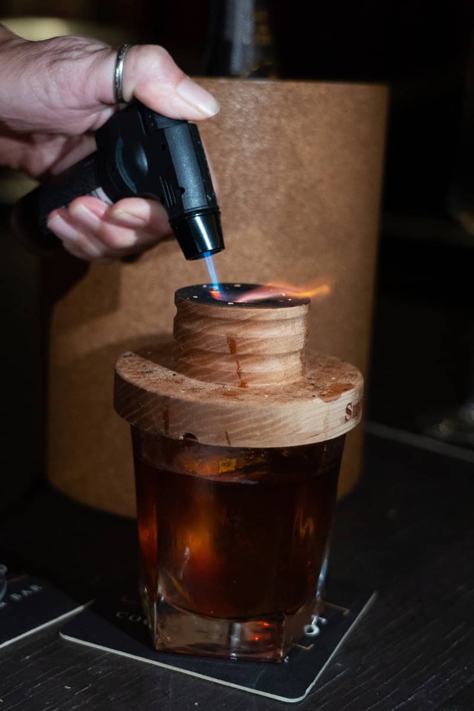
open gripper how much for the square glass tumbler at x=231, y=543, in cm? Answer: roughly 7.6 centimetres
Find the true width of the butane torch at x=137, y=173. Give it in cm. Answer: roughly 7.5 centimetres
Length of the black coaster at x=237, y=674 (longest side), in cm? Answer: roughly 10.5 centimetres
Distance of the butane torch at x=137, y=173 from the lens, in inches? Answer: roughly 20.3 inches
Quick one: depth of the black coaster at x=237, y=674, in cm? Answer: roughly 46.8 centimetres
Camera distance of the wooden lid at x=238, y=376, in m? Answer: roughly 0.462 metres
